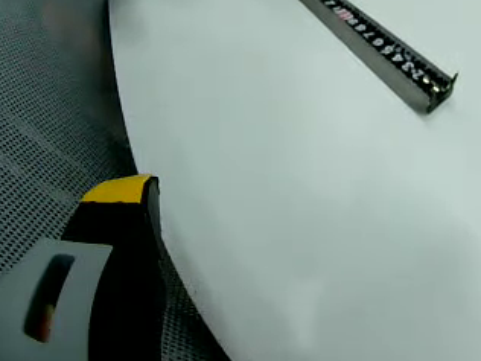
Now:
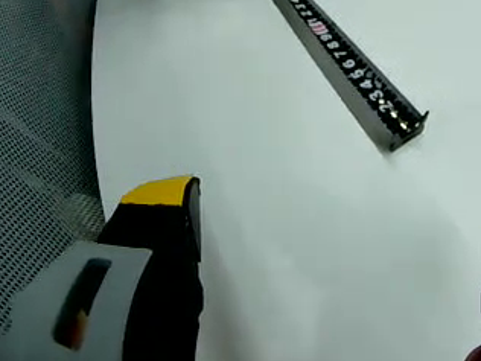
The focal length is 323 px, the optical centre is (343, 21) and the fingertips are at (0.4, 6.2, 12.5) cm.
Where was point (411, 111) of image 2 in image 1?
[440, 75]
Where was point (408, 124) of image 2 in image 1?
[440, 87]
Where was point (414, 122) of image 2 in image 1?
[445, 85]
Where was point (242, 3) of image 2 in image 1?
out of view
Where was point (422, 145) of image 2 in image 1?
[453, 105]
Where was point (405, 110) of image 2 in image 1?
[435, 75]
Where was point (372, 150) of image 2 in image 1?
[409, 114]
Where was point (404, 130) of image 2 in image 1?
[437, 92]
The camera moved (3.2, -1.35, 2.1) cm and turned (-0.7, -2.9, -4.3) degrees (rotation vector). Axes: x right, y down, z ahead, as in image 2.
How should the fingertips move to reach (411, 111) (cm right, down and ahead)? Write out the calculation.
Match in image 1: (440, 75)
Lens distortion: small
Corrected for the turn = (440, 75) rotated by (0.7, 2.9, 4.3) degrees = (454, 80)
Parallax in x = 454 − 411 = 43 px
Pixels from centre = 454 − 343 = 111 px
Depth = (focal length × move right − pixels from centre × move ahead) ÷ parallax = (323 × 3.2 − 111 × 2.1) ÷ 43 = (1033.6 − 233.1) ÷ 43 = 800.5 ÷ 43 = 18.6 cm
Right of the camera ≈ 4.0 cm
Down from the camera ≈ 5.3 cm
Offset = (right, down, depth) − fingertips = (4.0, 5.3, 18.6) − (0.4, 6.2, 12.5) = (3.6, -0.9, 6.1) cm
Between the fingers? no
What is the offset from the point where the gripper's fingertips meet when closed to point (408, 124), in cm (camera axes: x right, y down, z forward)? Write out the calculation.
Match in image 1: (440, 87)
Lens distortion: small
Corrected for the turn = (440, 87) rotated by (0.7, 2.9, 4.3) degrees = (453, 92)
Parallax in x = 453 − 408 = 45 px
Pixels from centre = 453 − 343 = 110 px
Depth = (focal length × move right − pixels from centre × move ahead) ÷ parallax = (323 × 3.2 − 110 × 2.1) ÷ 45 = (1033.6 − 231) ÷ 45 = 802.6 ÷ 45 = 17.8 cm
Right of the camera ≈ 3.8 cm
Down from the camera ≈ 5.9 cm
Offset = (right, down, depth) − fingertips = (3.8, 5.9, 17.8) − (0.4, 6.2, 12.5) = (3.4, -0.3, 5.3) cm
Between the fingers? no
